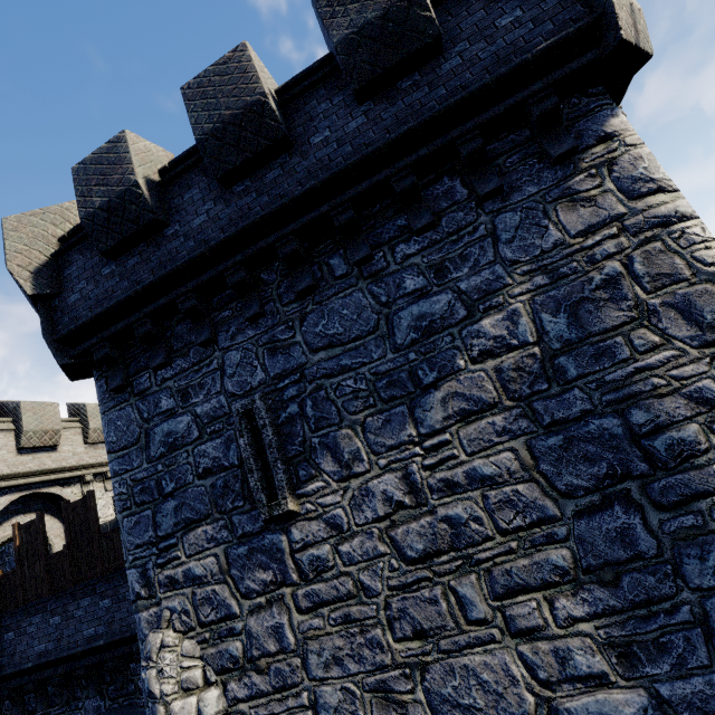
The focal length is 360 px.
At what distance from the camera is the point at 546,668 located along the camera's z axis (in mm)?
4043

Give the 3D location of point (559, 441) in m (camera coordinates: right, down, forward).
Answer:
(2.45, 1.03, 4.35)

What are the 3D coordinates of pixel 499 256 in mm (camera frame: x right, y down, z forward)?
(1953, -1386, 4902)

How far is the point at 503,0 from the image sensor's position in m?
4.94

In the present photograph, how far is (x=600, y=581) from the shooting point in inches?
158

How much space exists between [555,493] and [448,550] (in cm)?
149

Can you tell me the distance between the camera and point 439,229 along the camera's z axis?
5.23 meters

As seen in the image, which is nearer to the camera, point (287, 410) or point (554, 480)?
point (554, 480)

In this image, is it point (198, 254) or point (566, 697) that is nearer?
point (566, 697)

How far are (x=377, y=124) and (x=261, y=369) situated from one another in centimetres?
409

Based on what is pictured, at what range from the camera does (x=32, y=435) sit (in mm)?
13859

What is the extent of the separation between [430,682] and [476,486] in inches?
95.1

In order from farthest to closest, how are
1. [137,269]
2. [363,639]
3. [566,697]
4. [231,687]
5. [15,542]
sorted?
[15,542], [137,269], [231,687], [363,639], [566,697]

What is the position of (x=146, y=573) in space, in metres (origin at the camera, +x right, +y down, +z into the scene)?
(-3.45, 3.54, 5.86)

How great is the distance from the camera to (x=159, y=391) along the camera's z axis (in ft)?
20.9

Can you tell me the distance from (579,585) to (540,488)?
1087 mm

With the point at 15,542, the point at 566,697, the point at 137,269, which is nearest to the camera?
the point at 566,697

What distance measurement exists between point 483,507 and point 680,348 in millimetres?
2955

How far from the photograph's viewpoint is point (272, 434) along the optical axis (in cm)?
544

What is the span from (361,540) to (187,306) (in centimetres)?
457

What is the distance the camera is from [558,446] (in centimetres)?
434

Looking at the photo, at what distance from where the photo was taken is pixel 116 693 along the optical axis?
9.42m

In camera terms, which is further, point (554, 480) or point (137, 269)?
point (137, 269)
